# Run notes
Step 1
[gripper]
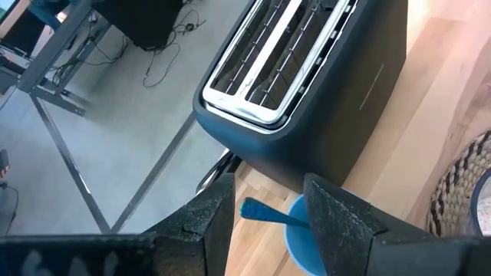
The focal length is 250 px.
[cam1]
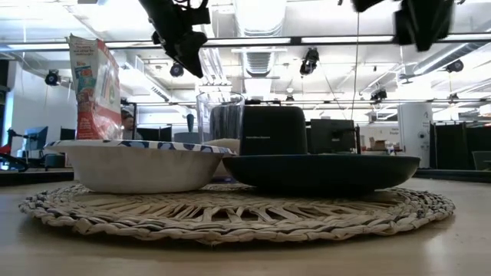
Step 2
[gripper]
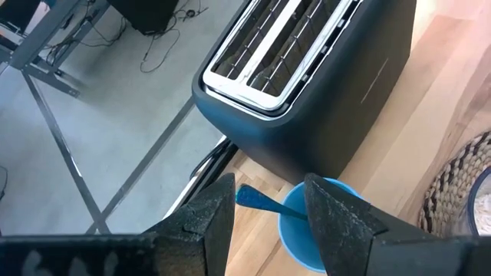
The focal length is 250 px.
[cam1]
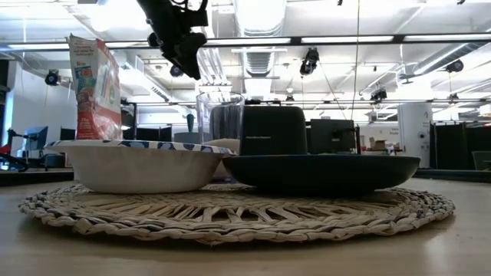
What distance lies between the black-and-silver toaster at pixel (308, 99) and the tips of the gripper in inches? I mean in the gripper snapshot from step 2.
3.7 in.

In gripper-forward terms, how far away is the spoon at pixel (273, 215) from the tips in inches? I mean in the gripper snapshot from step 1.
3.4 in.

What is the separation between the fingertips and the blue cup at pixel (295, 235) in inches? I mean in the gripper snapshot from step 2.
5.9 in.

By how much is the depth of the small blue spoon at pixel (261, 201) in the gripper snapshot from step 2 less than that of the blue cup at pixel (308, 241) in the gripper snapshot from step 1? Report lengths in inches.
1.3 in.

